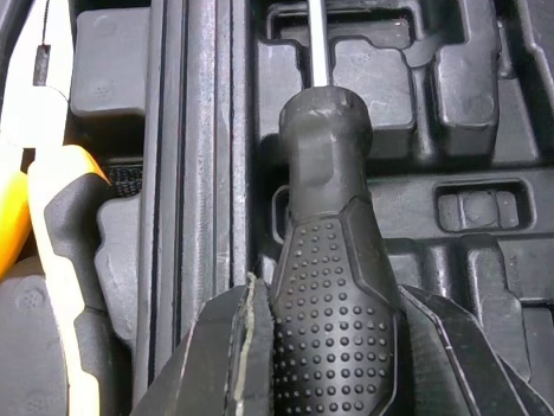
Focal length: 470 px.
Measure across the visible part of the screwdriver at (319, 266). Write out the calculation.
Real span ≈ 2.0 cm
Endpoints: (279, 268), (388, 263)
Span in pixels = √((388 − 279)² + (268 − 263)²) = 109 px
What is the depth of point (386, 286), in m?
0.080
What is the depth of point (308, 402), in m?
0.074
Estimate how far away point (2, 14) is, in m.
0.143
